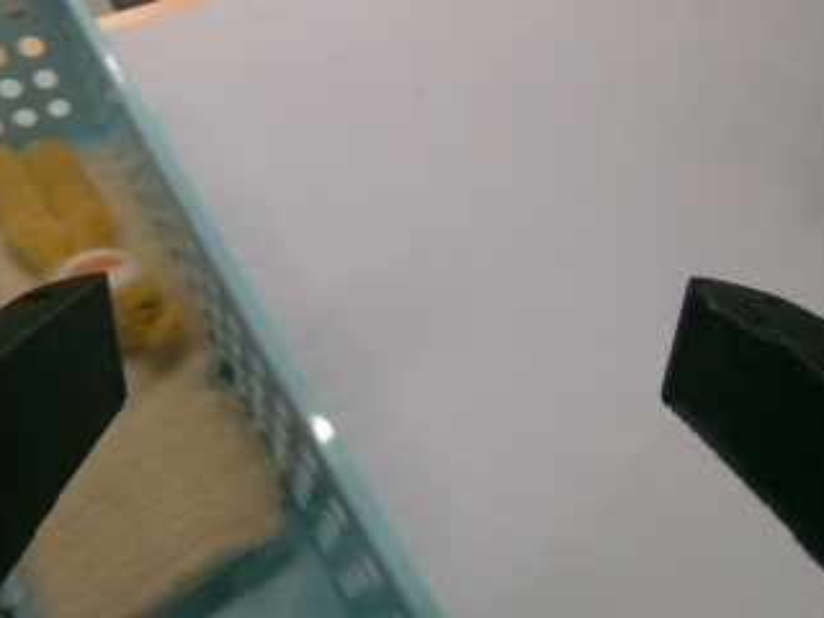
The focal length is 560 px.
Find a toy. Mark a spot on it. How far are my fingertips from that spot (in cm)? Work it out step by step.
Where the fingertips would meet: at (408, 319), depth ~ 11.2 cm
Toy: at (34, 186), depth ~ 21.8 cm
Forward = object depth - fingertip depth = 21.8 - 11.2 = 10.6 cm
Right of the fingertips ~ -13.7 cm
Down from the fingertips ~ -5.0 cm
Total distance = sqrt(forward**2 + right**2 + down**2) = sqrt(10.6**2 + (-13.7)**2 + (-5.0)**2) = 18.0 cm
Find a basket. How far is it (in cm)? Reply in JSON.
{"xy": [14, 81], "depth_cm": 23.8}
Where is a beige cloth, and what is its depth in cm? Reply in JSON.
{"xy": [171, 503], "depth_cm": 15.8}
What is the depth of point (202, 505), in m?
0.16
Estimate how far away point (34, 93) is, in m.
0.25
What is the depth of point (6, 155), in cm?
23.1
